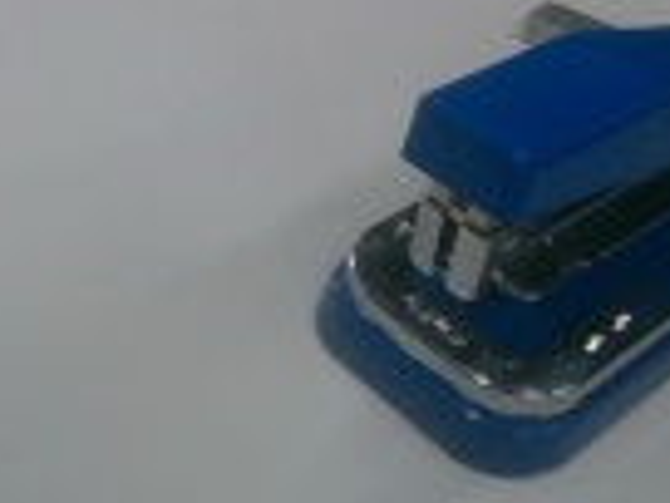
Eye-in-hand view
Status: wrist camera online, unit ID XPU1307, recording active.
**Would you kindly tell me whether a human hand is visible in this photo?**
No, there is no human hand in view.

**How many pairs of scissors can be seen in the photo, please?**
None at all.

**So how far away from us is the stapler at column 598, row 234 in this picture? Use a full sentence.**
Measured from the camera, the stapler at column 598, row 234 is 204 millimeters away.

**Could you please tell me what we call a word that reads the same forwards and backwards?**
A palindrome.

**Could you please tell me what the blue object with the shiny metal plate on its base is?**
It is a stapler.

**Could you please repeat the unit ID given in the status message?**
XPU1307

